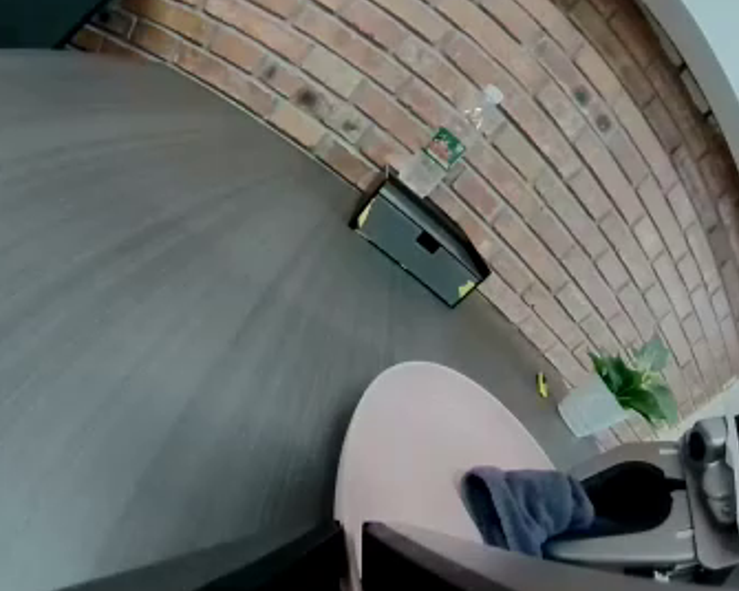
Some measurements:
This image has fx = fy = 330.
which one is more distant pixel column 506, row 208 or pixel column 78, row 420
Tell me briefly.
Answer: Pixel column 506, row 208 lies farther out.
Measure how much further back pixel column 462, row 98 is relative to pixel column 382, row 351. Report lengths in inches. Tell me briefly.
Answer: 13.0 in, approximately.
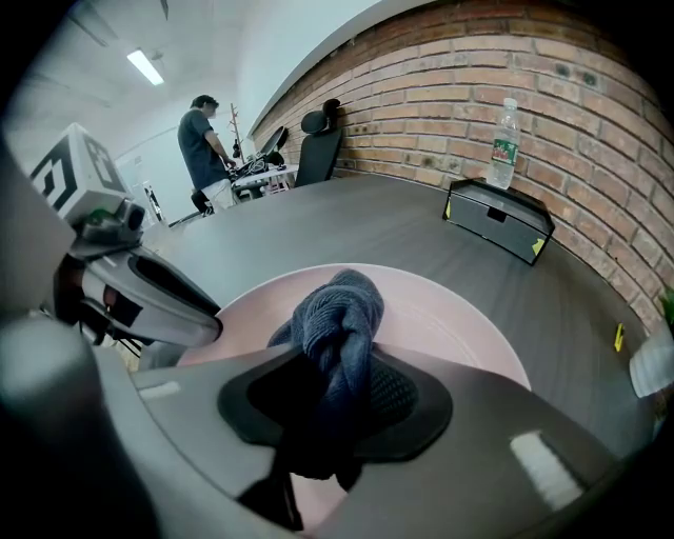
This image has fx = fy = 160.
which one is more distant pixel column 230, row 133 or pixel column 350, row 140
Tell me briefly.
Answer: Pixel column 230, row 133 lies farther out.
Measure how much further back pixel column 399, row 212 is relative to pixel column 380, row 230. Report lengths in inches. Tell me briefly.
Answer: 2.3 in, approximately.
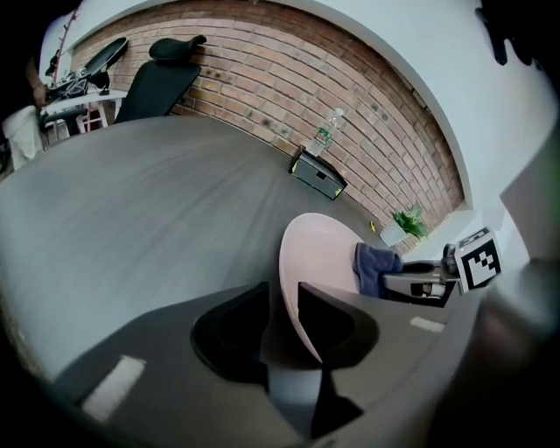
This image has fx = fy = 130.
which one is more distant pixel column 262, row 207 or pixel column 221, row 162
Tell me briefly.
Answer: Pixel column 221, row 162 lies farther out.
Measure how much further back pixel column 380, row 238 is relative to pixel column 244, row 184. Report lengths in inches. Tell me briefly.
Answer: 9.9 in, approximately.
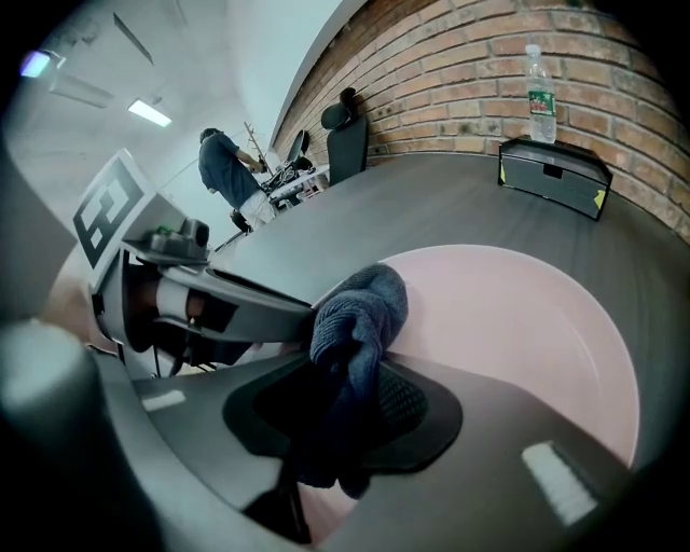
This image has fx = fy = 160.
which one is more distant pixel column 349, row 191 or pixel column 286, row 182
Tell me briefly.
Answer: Pixel column 286, row 182 lies farther out.
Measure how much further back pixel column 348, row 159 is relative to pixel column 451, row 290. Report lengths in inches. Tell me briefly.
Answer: 24.1 in, approximately.
